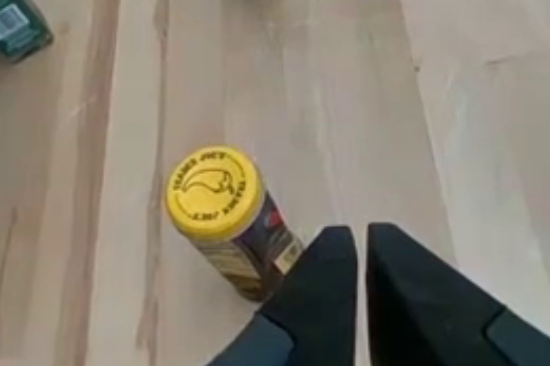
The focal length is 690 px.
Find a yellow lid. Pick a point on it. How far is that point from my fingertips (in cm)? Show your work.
Where the fingertips would meet: at (356, 251), depth ≈ 10.9 cm
Yellow lid: at (214, 187), depth ≈ 34.1 cm
Forward = object depth - fingertip depth = 34.1 - 10.9 = 23.2 cm
Right of the fingertips ≈ -4.8 cm
Down from the fingertips ≈ 0.8 cm
Straight-line distance = √(forward² + right² + down²) = √(23.2² + (-4.8)² + 0.8²) = 23.7 cm
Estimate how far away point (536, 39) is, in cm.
46.4
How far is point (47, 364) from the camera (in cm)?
43.0
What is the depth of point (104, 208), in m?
0.48
